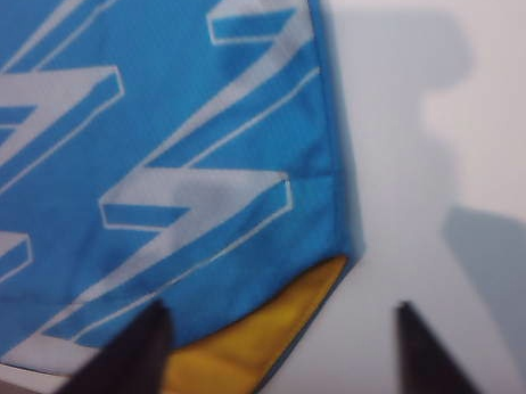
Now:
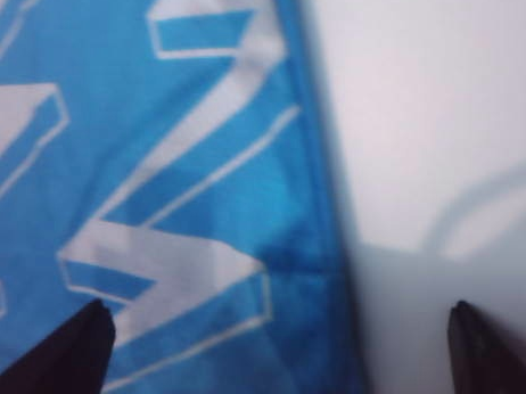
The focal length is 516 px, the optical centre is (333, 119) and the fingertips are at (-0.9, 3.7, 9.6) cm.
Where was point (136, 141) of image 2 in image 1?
[184, 104]
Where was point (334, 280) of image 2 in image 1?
[338, 178]
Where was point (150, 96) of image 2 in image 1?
[201, 71]
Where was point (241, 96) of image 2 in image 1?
[276, 66]
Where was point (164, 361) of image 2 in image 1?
[192, 268]
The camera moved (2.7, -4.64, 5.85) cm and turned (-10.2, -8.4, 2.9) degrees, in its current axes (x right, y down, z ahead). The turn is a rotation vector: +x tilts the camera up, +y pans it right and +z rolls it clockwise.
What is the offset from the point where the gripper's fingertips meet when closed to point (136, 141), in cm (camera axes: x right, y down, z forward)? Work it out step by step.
Same point in image 1: (184, 104)
Lens distortion: small
Without the rotation = (184, 104) rotated by (10.2, 8.4, -2.9) degrees = (258, 18)
Shift in y = 18 - 141 = -123 px
Pixels from centre = 18 - 119 = -101 px
Depth = (focal length * move down - pixels from centre * move ahead) / shift = (516 * (-4.64) - (-101) * 5.85) / (-123) = (-2394.24 - (-590.85)) / (-123) = -1803.39 / (-123) = 14.7 cm
Right of the camera = (x - centre x) * depth / focal length = (136 - 333) * 14.7 / 516 = -5.6 cm
Down from the camera = (y - centre y) * depth / focal length = (141 - 119) * 14.7 / 516 = 0.6 cm
Offset = (right, down, depth) - fingertips = (-5.6, 0.6, 14.7) - (-0.9, 3.7, 9.6) = (-4.7, -3.1, 5.1) cm
Between the fingers? no
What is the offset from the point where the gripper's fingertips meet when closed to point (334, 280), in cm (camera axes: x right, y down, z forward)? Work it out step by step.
Same point in image 1: (338, 178)
Lens distortion: small
Without the rotation = (338, 178) rotated by (10.2, 8.4, -2.9) degrees = (415, 84)
Shift in y = 84 - 280 = -196 px
Pixels from centre = 84 - 119 = -35 px
Depth = (focal length * move down - pixels from centre * move ahead) / shift = (516 * (-4.64) - (-35) * 5.85) / (-196) = (-2394.24 - (-204.75)) / (-196) = -2189.49 / (-196) = 11.2 cm
Right of the camera = (x - centre x) * depth / focal length = (334 - 333) * 11.2 / 516 = 0.0 cm
Down from the camera = (y - centre y) * depth / focal length = (280 - 119) * 11.2 / 516 = 3.5 cm
Offset = (right, down, depth) - fingertips = (0.0, 3.5, 11.2) - (-0.9, 3.7, 9.6) = (0.9, -0.2, 1.6) cm
Between the fingers? maybe
